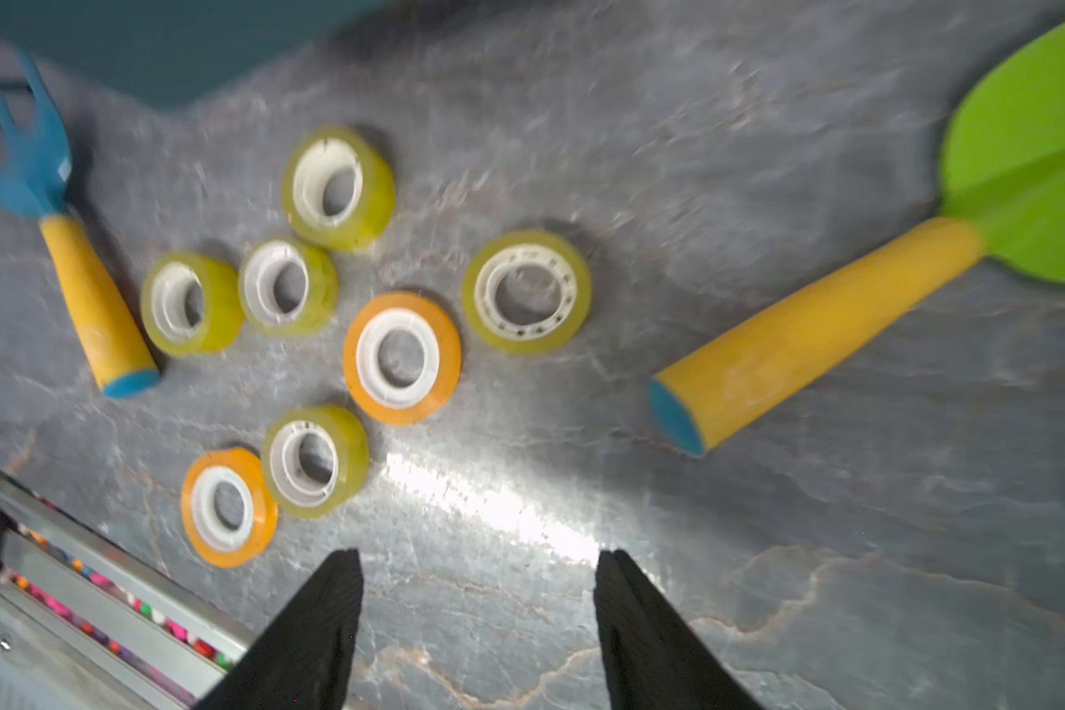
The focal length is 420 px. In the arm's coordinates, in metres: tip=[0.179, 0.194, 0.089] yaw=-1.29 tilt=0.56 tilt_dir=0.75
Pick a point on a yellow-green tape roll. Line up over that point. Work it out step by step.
Yellow-green tape roll: at (183, 272)
Spot straight below the gripper: (528, 479)
Offset right in the image ≈ -0.172 m
Offset up in the image ≈ 0.086 m
Image right, in the arm's axes = (cos(yaw), sin(yaw)) = (cos(-1.29), sin(-1.29)) = (0.277, -0.961)
Image up, in the arm's axes = (-sin(yaw), cos(yaw)) = (0.961, 0.277)
Move = offset right × image right + offset up × image up = -0.172 × (0.277, -0.961) + 0.086 × (0.961, 0.277) = (0.035, 0.189) m
Goal = tip + move = (0.179, 0.194) + (0.035, 0.189) = (0.214, 0.383) m
Distance to move = √(0.035² + 0.189²) = 0.192 m
Lined up before moving (within 0.02 m)? 0.192 ≥ 0.02, so no
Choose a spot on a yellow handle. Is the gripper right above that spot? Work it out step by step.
Yellow handle: at (724, 385)
Spot straight below the gripper: (528, 479)
Offset right in the image ≈ 0.061 m
Offset up in the image ≈ 0.040 m
Image right, in the arm's axes = (cos(yaw), sin(yaw)) = (cos(-1.29), sin(-1.29)) = (0.277, -0.961)
Image up, in the arm's axes = (-sin(yaw), cos(yaw)) = (0.961, 0.277)
Move = offset right × image right + offset up × image up = 0.061 × (0.277, -0.961) + 0.040 × (0.961, 0.277) = (0.055, -0.048) m
Goal = tip + move = (0.179, 0.194) + (0.055, -0.048) = (0.234, 0.146) m
Distance to move = √(0.055² + (-0.048)²) = 0.073 m
Lined up (within 0.02 m)? 0.073 ≥ 0.02, so no
